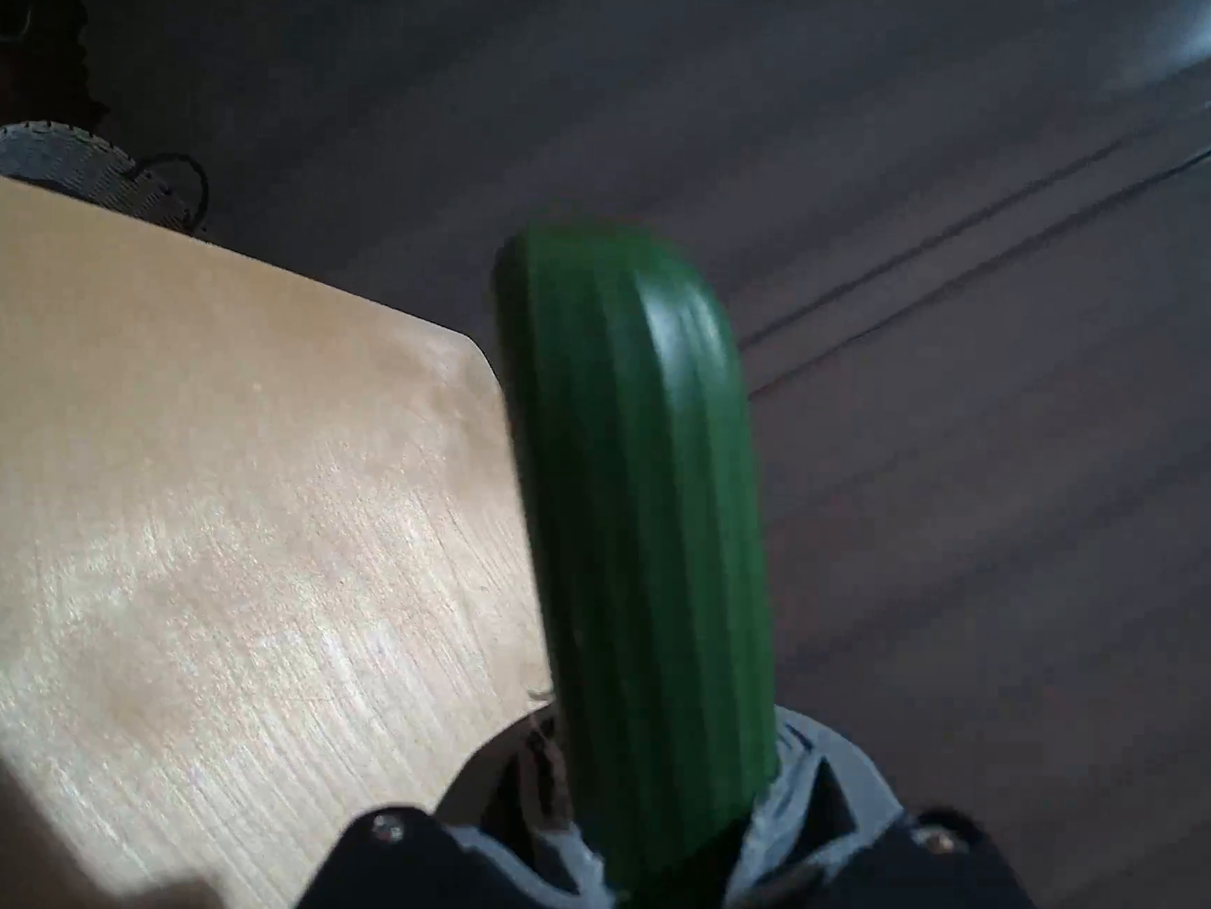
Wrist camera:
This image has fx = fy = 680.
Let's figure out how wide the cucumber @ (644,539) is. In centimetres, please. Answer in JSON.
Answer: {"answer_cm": 2.7}
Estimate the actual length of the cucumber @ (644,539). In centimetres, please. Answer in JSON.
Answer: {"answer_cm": 7.7}
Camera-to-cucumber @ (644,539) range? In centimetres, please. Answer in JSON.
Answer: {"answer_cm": 7.4}
